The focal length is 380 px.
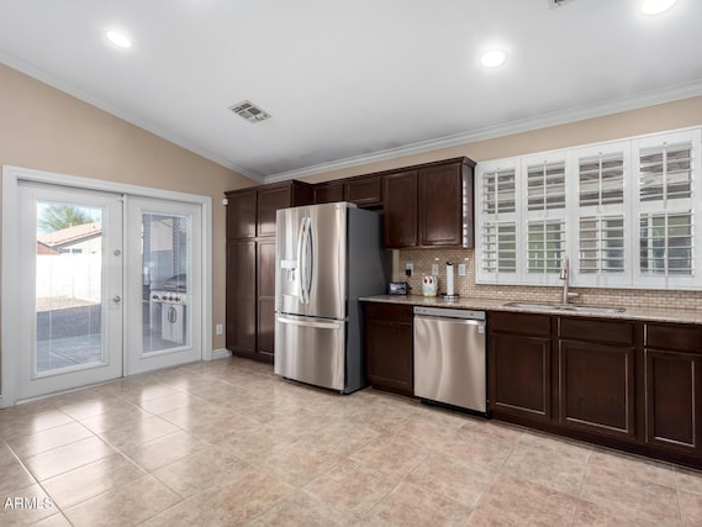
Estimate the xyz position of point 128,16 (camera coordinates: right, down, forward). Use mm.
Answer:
(-1598, -1779, 2764)

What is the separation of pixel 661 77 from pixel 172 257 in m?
4.98

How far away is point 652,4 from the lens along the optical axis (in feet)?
6.92

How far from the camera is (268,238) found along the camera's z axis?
462 centimetres

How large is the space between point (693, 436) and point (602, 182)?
1.87 meters

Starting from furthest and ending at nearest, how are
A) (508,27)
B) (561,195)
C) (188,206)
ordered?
1. (188,206)
2. (561,195)
3. (508,27)

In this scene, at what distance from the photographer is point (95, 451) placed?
2553 millimetres

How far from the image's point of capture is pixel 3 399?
11.0 feet

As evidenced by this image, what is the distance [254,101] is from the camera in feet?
11.9

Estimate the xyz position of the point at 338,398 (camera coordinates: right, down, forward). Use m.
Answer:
(-0.11, 1.26, 3.53)

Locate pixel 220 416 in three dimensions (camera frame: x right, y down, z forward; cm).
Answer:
(-107, 125, 312)

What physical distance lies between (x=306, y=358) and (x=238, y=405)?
2.49ft

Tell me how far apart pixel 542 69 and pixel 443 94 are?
29.7 inches

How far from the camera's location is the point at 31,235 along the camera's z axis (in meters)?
3.58

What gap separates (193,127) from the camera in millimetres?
4300

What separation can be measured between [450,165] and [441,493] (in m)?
2.63

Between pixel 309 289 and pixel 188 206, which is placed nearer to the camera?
pixel 309 289

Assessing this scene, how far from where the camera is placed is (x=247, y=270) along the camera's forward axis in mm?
4859

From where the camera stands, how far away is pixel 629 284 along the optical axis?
114 inches

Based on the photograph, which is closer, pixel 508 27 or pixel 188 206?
pixel 508 27

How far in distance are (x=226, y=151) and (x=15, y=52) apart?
2.03 metres

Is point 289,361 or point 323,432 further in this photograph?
point 289,361

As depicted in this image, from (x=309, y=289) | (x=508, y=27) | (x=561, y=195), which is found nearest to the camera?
(x=508, y=27)
